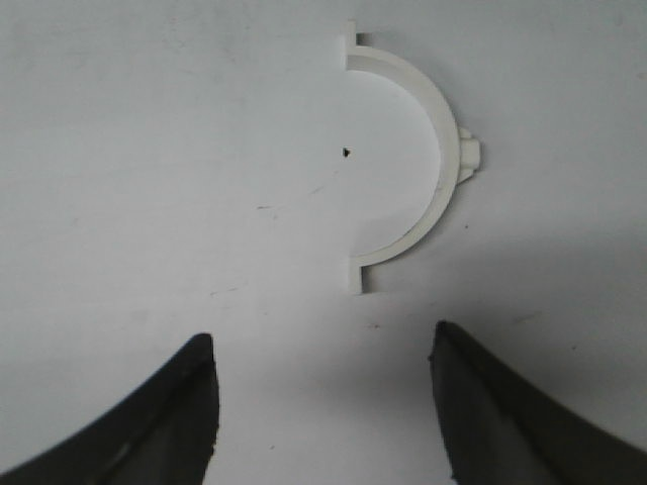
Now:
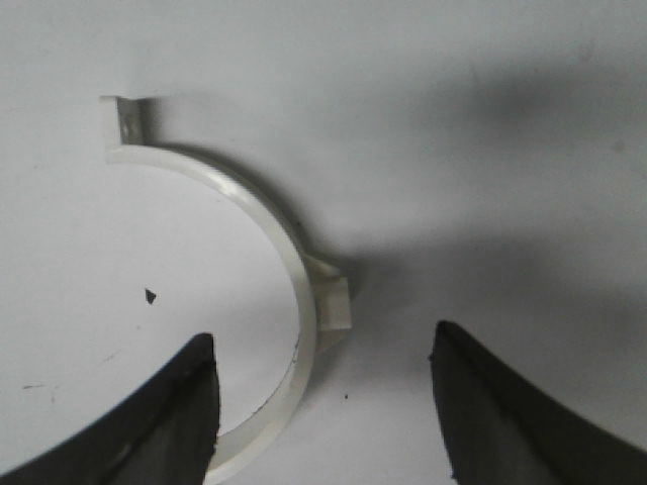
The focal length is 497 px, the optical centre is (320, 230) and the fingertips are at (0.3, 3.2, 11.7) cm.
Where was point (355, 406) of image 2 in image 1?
[472, 233]
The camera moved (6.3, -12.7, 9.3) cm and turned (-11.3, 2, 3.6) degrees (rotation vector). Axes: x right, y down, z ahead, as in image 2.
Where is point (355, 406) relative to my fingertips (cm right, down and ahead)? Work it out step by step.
Same point in image 1: (472, 233)
Lens distortion: small
With the camera's turn undone = (472, 233) rotated by (11.3, -2, -3.6) degrees = (453, 125)
Disparity in y = 125 − 406 = -281 px
Pixels from centre = 125 − 230 = -105 px
Depth = (focal length × move down − pixels from centre × move ahead) ÷ disparity = (497 × (-12.7) − (-105) × 9.3) ÷ (-281) = (-6311.9 − (-976.5)) ÷ (-281) = -5335.4 ÷ (-281) = 19.0 cm
Right of the camera = (x − centre x) × depth ÷ focal length = (355 − 320) × 19.0 ÷ 497 = 1.3 cm
Down from the camera = (y − centre y) × depth ÷ focal length = (406 − 230) × 19.0 ÷ 497 = 6.7 cm
Offset = (right, down, depth) − fingertips = (1.3, 6.7, 19.0) − (0.3, 3.2, 11.7) = (1.0, 3.5, 7.3) cm
Between the fingers? no
